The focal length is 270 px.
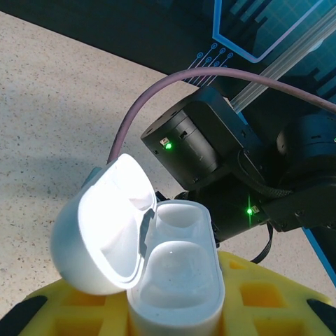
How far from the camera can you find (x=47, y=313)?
5.8 cm

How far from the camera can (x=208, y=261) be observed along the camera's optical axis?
70 millimetres

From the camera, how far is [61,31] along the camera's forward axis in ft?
1.737

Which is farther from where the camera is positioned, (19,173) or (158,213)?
(19,173)

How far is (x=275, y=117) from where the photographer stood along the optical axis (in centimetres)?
86.9

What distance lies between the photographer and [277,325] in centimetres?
5.5

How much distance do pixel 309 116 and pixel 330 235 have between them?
2.170 ft

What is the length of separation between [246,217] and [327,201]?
0.208 feet

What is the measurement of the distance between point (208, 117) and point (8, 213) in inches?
9.43

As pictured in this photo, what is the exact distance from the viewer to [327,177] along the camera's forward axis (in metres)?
0.168

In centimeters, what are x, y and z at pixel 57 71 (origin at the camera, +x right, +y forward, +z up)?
(-19.0, 46.7, 16.6)

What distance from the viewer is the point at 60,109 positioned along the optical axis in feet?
1.390

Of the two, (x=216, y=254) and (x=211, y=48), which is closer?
(x=216, y=254)

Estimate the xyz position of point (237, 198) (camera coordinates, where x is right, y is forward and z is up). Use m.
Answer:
(0.055, 0.216, -0.024)

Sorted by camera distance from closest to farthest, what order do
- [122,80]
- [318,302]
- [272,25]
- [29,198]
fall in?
[318,302], [29,198], [122,80], [272,25]

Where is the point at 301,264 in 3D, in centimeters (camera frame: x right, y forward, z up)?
(30.9, 61.9, -22.3)

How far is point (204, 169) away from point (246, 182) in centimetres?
3.2

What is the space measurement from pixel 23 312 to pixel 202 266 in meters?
0.042

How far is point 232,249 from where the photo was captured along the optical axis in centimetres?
49.4

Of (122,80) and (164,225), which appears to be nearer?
(164,225)

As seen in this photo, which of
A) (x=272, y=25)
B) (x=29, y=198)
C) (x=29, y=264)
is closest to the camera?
(x=29, y=264)

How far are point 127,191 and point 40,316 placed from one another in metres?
0.040

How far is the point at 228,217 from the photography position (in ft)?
0.733
